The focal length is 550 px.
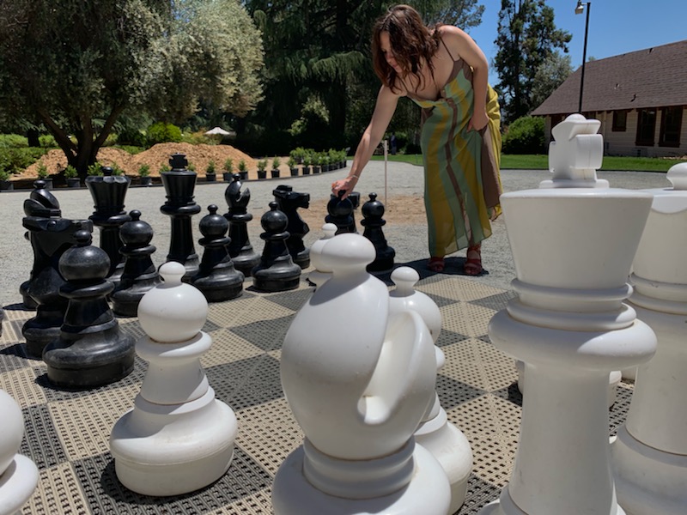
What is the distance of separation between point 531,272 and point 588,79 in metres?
32.2

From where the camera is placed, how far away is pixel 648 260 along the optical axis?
1288 mm

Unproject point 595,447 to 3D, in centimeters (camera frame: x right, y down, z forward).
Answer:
(48, 36, 104)

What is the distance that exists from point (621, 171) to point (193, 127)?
2749cm

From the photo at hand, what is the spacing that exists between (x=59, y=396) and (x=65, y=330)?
0.26 m

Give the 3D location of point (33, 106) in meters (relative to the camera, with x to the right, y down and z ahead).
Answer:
(-7.38, -3.59, 13.10)

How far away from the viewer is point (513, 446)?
1.79 metres

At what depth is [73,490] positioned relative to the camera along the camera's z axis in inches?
62.2

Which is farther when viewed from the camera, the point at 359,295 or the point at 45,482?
the point at 45,482

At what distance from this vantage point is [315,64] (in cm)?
2416

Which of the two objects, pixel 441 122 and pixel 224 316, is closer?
pixel 224 316

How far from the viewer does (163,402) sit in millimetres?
1609

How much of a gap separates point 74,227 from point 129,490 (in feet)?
4.81

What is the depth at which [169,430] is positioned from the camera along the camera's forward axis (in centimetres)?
158

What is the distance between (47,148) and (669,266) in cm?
2136

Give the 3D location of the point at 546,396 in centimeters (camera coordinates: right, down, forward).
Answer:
(39, 27, 106)

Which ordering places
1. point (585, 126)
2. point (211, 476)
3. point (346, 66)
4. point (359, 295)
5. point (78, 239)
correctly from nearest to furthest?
point (359, 295)
point (585, 126)
point (211, 476)
point (78, 239)
point (346, 66)

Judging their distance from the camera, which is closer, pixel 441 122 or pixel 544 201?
pixel 544 201

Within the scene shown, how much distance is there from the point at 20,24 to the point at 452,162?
492 inches

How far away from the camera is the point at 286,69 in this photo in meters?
24.5

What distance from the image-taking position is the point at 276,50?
82.9 feet

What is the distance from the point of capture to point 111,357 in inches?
87.6

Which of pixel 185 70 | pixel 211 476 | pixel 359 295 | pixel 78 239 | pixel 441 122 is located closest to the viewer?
pixel 359 295
